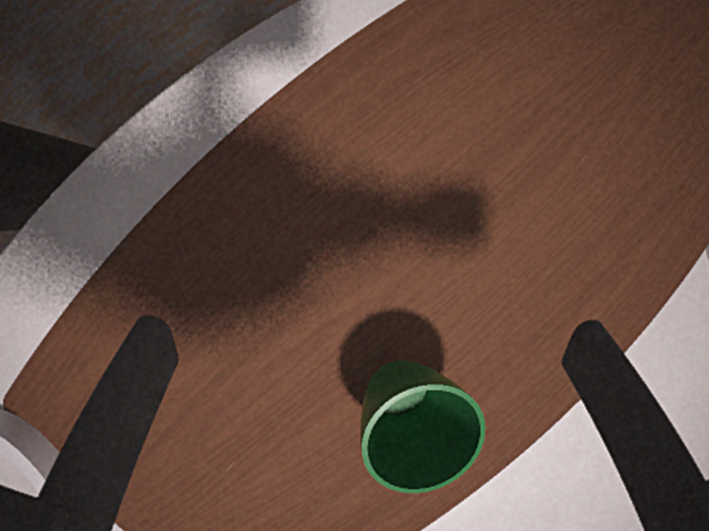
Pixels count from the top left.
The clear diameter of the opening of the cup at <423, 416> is 4.5 centimeters.
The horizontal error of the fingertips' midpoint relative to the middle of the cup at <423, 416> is 5.8 centimeters.
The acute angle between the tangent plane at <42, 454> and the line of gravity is 0 degrees.
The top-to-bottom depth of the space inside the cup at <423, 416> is 5.1 centimeters.
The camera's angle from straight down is 9 degrees.
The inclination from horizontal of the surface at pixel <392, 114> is 0 degrees.
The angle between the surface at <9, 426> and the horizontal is 90 degrees.
